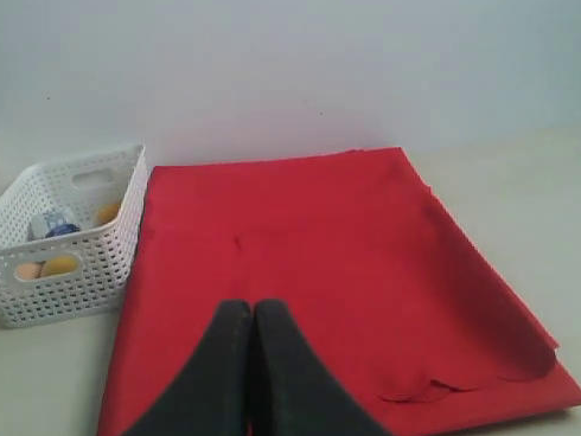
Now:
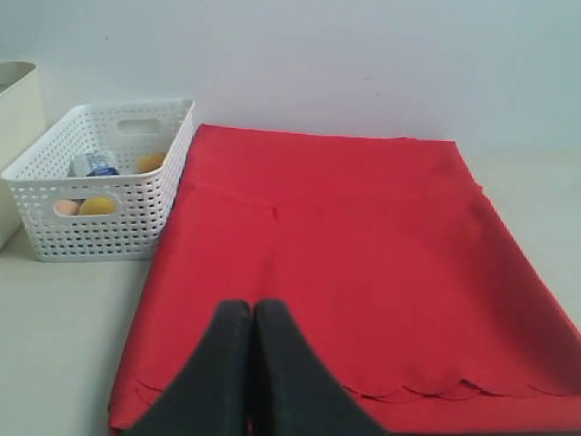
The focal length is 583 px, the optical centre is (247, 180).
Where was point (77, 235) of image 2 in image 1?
[43, 297]
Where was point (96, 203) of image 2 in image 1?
[57, 263]
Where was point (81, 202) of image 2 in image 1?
[42, 264]
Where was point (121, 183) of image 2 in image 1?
[80, 239]
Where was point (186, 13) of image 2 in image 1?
[123, 62]
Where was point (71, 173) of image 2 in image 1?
[30, 235]
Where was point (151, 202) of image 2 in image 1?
[112, 253]
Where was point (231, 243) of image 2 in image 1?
[198, 281]
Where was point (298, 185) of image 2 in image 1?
[256, 212]
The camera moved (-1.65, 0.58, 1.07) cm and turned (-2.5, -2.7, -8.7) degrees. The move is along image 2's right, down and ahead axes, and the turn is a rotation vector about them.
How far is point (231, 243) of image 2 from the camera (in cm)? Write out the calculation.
In image 1: (198, 281)
Lens distortion: small
Corrected for the turn = (198, 281) rotated by (2.5, 2.7, 8.7) degrees = (213, 248)
Parallax in x = 213 - 231 = -18 px
Pixels from centre = 213 - 247 = -34 px
Depth = (focal length * move right - pixels from centre * move ahead) / parallax = (583 * (-1.65) - (-34) * 1.07) / (-18) = (-961.95 - (-36.38)) / (-18) = -925.57 / (-18) = 51.4 cm
